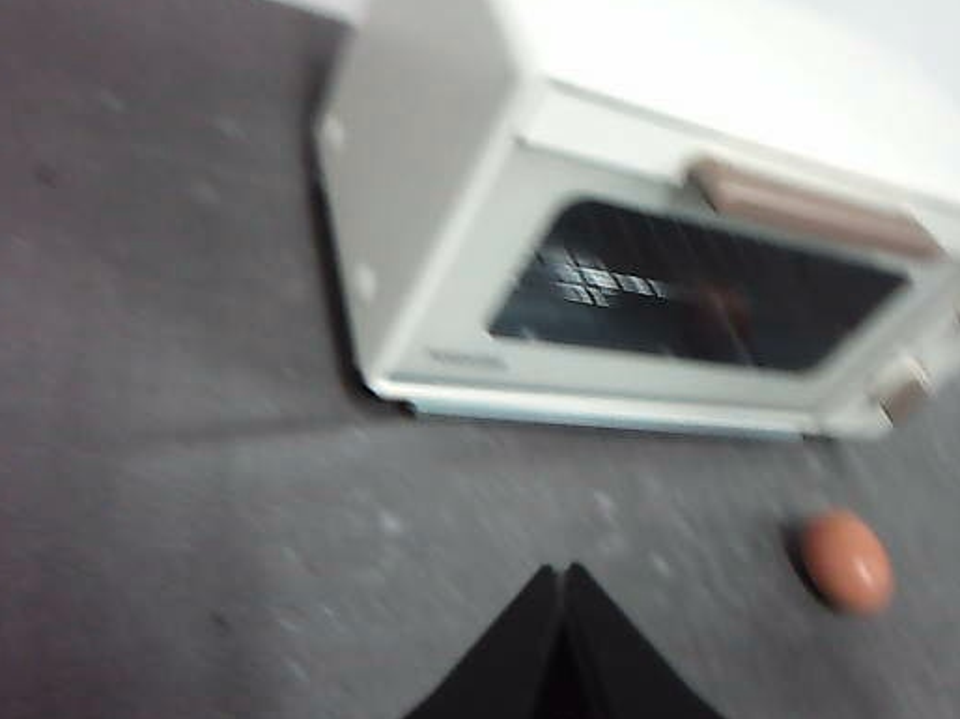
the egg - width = 0.05 m
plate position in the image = not in frame
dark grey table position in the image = (176, 553)
